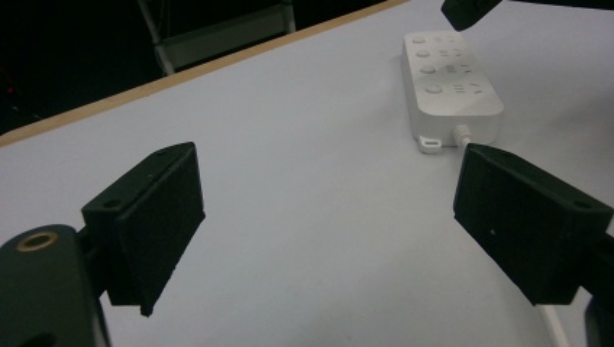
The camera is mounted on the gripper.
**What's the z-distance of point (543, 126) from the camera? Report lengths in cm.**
28.3 centimetres

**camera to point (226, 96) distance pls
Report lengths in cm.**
40.9 centimetres

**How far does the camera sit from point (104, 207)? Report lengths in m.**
0.065 metres

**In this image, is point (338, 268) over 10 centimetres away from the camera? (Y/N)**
Y

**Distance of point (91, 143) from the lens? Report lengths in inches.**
14.1 inches

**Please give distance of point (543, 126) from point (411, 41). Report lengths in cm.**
18.2 centimetres

